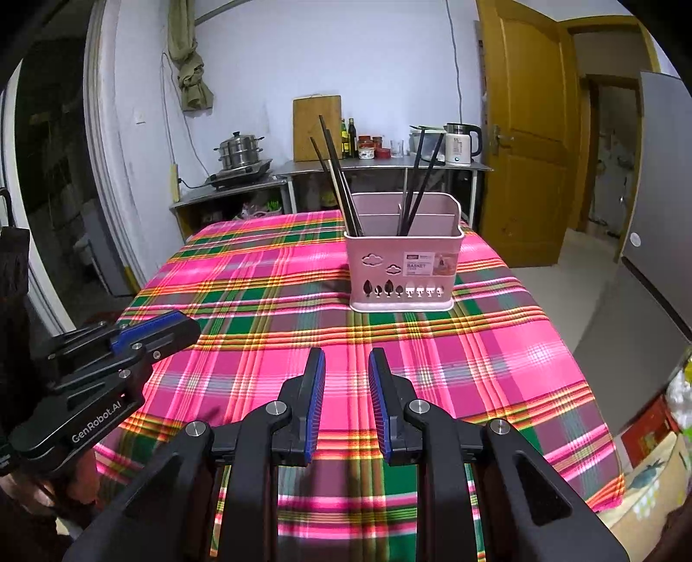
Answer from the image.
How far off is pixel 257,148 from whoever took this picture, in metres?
1.36 m
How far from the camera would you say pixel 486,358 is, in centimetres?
28 cm
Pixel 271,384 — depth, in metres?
0.28 m
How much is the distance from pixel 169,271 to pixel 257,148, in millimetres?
1159 mm
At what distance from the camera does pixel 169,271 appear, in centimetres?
53 cm
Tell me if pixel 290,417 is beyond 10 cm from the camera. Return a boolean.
false
